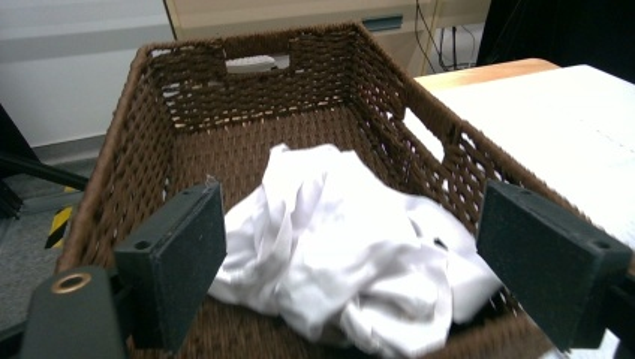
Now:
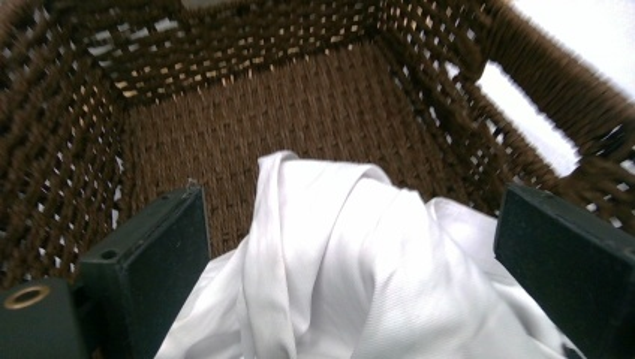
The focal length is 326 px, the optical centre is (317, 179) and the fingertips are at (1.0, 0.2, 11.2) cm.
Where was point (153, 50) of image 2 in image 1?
[202, 97]
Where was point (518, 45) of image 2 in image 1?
[414, 95]
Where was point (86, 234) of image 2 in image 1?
[149, 202]
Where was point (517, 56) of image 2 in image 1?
[415, 101]
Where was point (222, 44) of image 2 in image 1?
[246, 99]
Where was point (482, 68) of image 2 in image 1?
[404, 111]
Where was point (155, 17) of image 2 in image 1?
[208, 77]
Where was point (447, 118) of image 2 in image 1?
[388, 145]
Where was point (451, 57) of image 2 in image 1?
[388, 108]
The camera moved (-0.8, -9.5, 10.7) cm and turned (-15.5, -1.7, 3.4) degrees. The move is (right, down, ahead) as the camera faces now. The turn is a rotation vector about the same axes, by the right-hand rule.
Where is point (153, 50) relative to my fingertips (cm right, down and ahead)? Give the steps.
Match in image 1: (202, 97)
Lens distortion: small
With the camera's turn undone = (202, 97) rotated by (15.5, 1.7, -3.4) degrees = (193, 3)
Disparity in y = 3 - 50 = -47 px
Pixels from centre = 3 - 179 = -176 px
Depth = (focal length * move down - pixels from centre * move ahead) / disparity = (326 * (-9.5) - (-176) * 10.7) / (-47) = (-3097 - (-1883.2)) / (-47) = -1213.8 / (-47) = 25.8 cm
Right of the camera: about -13.1 cm
Down from the camera: about -10.4 cm
Offset = (right, down, depth) - fingertips = (-13.1, -10.4, 25.8) - (1.0, 0.2, 11.2) = (-14.1, -10.6, 14.6) cm
Would closing now pinch that exact spot? no
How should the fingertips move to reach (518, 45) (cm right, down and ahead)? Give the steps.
Match in image 1: (414, 95)
Lens distortion: small
With the camera's turn undone = (414, 95) rotated by (15.5, 1.7, -3.4) degrees = (428, -17)
Disparity in x = 428 - 518 = -90 px
Pixels from centre = 428 - 317 = 111 px
Depth = (focal length * move right - pixels from centre * move ahead) / disparity = (326 * (-0.8) - 111 * 10.7) / (-90) = (-260.8 - 1187.7) / (-90) = -1448.5 / (-90) = 16.1 cm
Right of the camera = (x - centre x) * depth / focal length = (518 - 317) * 16.1 / 326 = 9.9 cm
Down from the camera = (y - centre y) * depth / focal length = (45 - 179) * 16.1 / 326 = -6.6 cm
Offset = (right, down, depth) - fingertips = (9.9, -6.6, 16.1) - (1.0, 0.2, 11.2) = (8.9, -6.8, 4.9) cm
Would closing now pinch that exact spot? no
